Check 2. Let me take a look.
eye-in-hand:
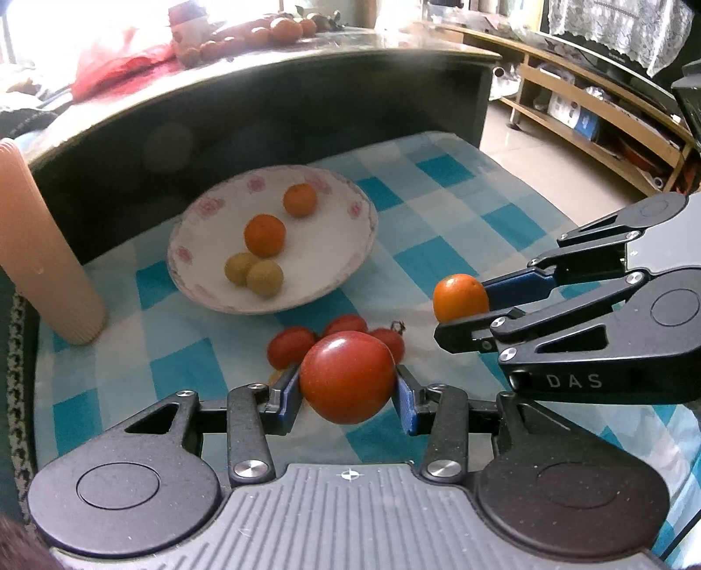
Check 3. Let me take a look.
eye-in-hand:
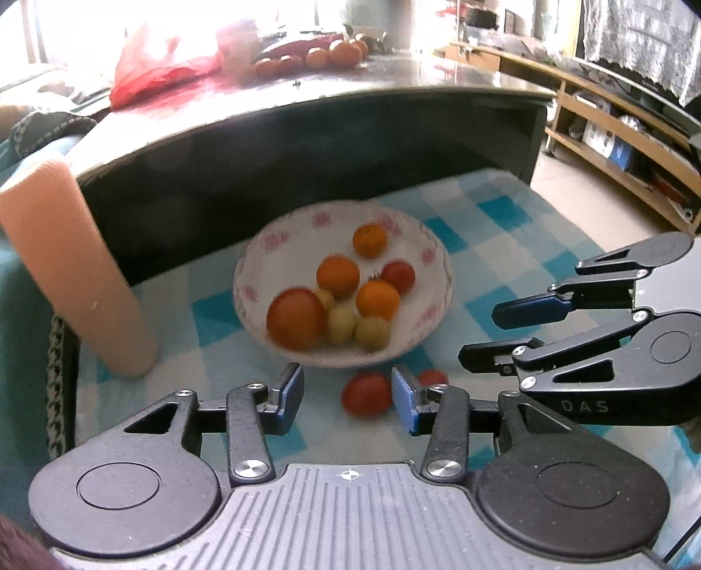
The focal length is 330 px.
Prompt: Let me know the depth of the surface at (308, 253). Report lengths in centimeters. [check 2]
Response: 27.8 cm.

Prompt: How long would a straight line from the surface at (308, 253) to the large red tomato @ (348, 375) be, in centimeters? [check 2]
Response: 17.1 cm.

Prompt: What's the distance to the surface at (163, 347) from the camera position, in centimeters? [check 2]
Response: 22.6 cm.

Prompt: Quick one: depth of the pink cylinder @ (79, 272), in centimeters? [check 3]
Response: 15.2 cm.

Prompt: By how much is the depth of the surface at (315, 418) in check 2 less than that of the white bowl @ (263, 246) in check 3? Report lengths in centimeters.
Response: 9.6 cm.

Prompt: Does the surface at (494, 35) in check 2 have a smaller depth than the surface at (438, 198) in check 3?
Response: No.

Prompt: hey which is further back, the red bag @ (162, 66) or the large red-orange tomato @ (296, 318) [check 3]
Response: The red bag.

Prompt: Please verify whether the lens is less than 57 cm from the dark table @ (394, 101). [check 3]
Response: Yes.

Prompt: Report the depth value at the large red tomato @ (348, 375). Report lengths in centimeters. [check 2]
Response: 12.5 cm.

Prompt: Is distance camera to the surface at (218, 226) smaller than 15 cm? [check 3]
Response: No.

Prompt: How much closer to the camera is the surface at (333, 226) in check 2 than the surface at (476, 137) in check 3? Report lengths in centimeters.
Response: 6.2 cm.

